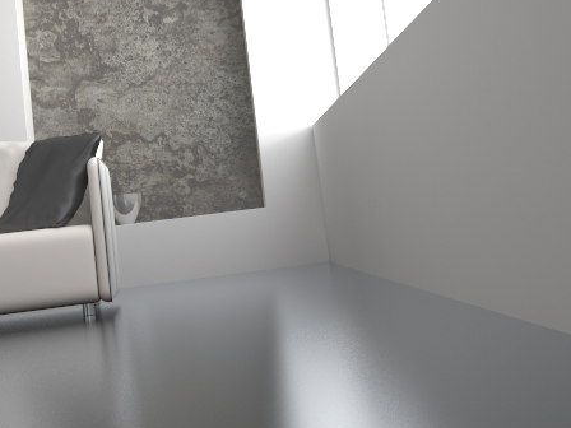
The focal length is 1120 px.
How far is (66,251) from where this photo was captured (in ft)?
15.6

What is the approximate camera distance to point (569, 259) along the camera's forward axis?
227cm

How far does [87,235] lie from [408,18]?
1759 mm

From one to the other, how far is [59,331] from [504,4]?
7.61 ft

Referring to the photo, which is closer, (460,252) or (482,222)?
(482,222)

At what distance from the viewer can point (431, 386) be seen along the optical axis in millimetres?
1909

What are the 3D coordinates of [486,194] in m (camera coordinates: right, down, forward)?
(0.51, -0.05, 2.87)

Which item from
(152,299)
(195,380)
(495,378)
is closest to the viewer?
(495,378)

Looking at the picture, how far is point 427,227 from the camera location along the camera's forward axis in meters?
3.73

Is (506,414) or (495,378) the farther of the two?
(495,378)

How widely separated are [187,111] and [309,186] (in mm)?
973

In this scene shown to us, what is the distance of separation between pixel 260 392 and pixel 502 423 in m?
0.64

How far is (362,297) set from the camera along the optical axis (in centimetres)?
398

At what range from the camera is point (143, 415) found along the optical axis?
6.53 ft

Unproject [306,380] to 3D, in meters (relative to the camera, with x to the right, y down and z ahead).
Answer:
(0.04, 0.31, 2.16)

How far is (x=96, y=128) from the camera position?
7.42 meters

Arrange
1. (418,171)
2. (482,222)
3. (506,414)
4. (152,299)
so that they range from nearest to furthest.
(506,414) → (482,222) → (418,171) → (152,299)

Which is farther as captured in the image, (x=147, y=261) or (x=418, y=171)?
(x=147, y=261)

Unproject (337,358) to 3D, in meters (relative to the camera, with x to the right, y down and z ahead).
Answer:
(0.11, 0.30, 2.42)

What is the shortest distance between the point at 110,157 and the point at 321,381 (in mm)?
5479

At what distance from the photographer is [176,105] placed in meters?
7.45

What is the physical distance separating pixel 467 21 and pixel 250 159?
4725 mm

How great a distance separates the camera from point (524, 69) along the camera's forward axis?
93.4 inches
